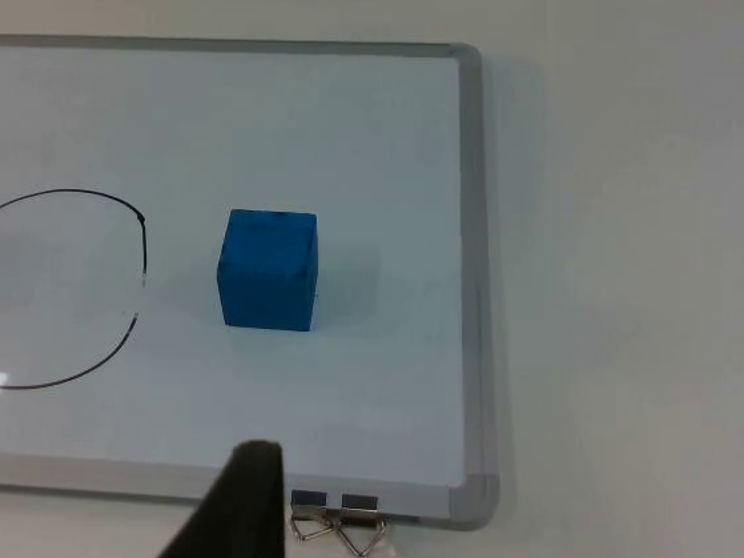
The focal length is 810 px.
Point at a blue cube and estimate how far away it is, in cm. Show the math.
Location: (268, 269)
Edge pixels: (263, 327), (271, 210)
Apparent size = √((271 − 263)² + (327 − 210)²) = 117 px
Physical size ≈ 6.8 cm
Distance = focal length × physical size / apparent size = 810 × 6.8 / 117 = 47.1 cm
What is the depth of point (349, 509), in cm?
39.4
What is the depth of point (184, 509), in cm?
40.9
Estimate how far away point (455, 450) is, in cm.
41.8
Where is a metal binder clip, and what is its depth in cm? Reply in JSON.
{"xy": [338, 529], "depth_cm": 39.7}
